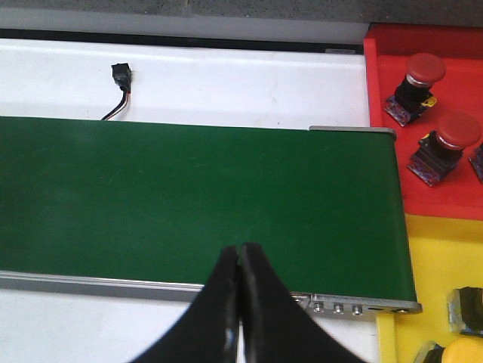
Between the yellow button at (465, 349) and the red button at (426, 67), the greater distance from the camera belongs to the red button.
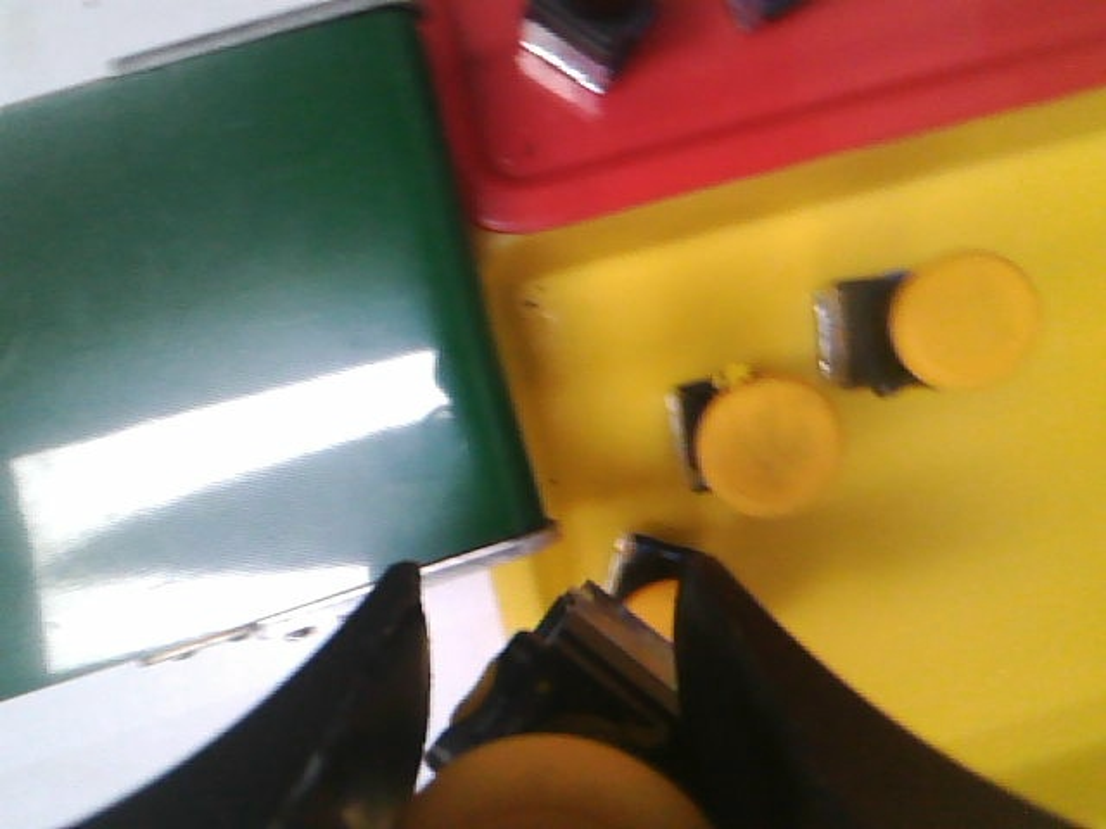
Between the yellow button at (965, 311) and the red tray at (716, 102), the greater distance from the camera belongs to the red tray.
